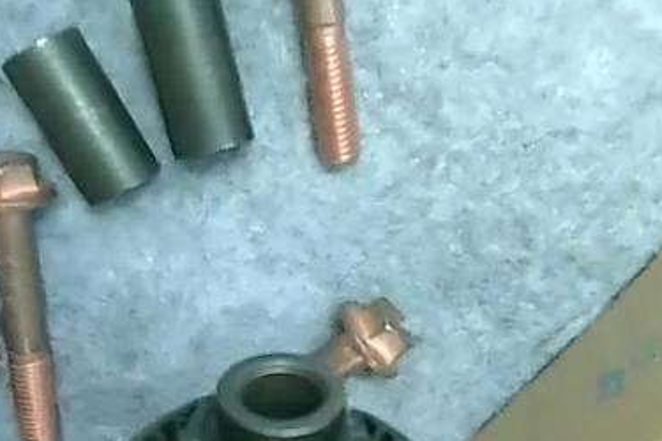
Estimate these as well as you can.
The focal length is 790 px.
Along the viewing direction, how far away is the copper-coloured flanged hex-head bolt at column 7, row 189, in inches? ~6.5 in.
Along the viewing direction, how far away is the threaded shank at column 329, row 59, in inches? ~6.5 in.
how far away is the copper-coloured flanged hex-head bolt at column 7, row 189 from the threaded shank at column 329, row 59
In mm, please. ~72 mm.
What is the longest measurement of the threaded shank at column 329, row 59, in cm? ~2.9 cm.
